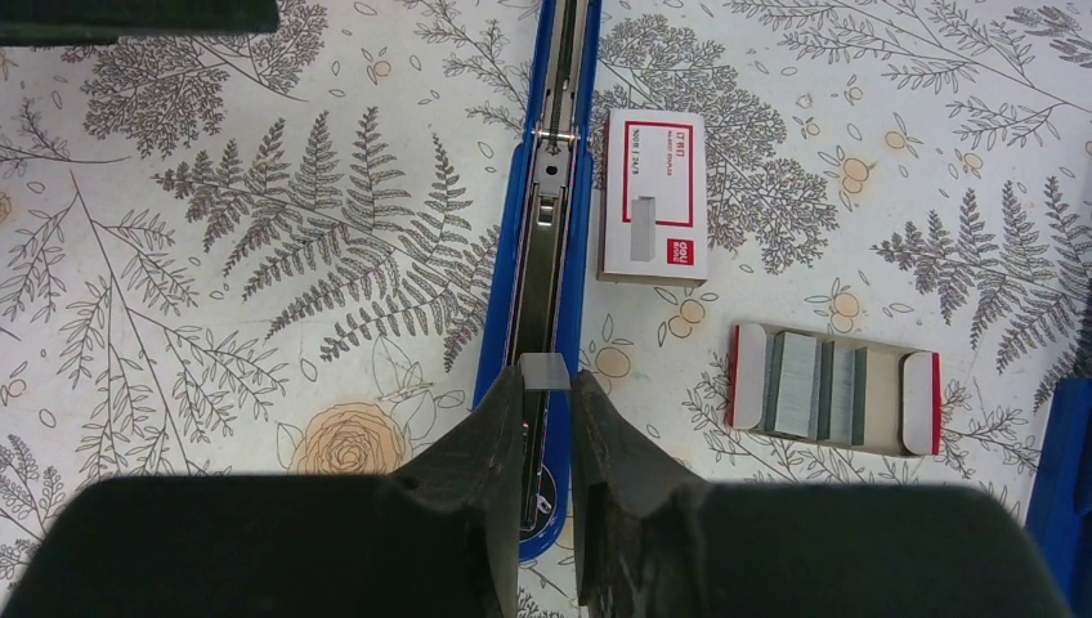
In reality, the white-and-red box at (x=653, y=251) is 3.8 centimetres wide.
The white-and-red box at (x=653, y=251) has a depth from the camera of 20.4 centimetres.
